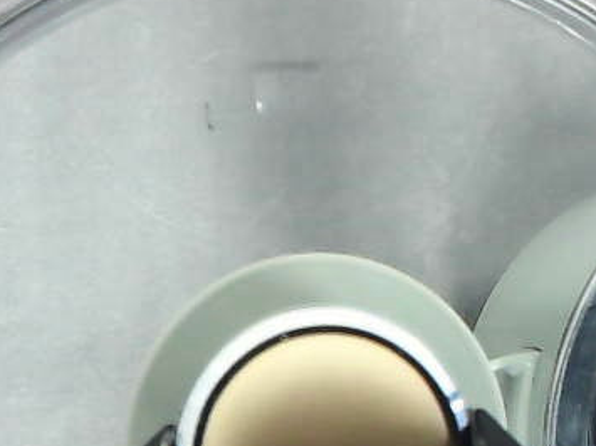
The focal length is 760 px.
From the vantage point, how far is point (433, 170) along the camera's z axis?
39.9cm

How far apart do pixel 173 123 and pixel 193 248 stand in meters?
0.067

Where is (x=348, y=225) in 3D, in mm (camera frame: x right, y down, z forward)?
(26, 1, 394)

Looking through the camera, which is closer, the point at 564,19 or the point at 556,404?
the point at 564,19

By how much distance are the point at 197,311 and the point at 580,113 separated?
324mm

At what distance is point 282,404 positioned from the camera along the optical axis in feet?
0.360

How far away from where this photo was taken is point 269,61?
409 mm

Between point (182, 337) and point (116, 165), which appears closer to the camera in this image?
point (182, 337)

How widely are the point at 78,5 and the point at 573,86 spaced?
30.4 cm

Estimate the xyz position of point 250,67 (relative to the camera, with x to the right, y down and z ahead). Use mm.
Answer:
(-25, -82, 409)

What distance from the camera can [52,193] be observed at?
39.7 cm

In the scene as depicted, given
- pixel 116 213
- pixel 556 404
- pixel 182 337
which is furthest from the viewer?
pixel 116 213

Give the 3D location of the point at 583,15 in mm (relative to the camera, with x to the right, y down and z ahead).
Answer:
(66, -48, 176)

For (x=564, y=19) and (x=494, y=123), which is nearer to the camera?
(x=564, y=19)

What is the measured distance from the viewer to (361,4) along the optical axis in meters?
0.415

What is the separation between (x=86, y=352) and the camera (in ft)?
1.259

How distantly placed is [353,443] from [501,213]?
12.02 inches

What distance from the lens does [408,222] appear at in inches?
15.52

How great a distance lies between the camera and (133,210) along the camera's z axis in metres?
0.396

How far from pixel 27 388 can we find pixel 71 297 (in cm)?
4.9

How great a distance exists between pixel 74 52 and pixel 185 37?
2.27 inches

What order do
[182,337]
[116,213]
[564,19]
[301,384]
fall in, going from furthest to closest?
[116,213]
[564,19]
[182,337]
[301,384]

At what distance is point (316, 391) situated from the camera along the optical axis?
11.0 centimetres
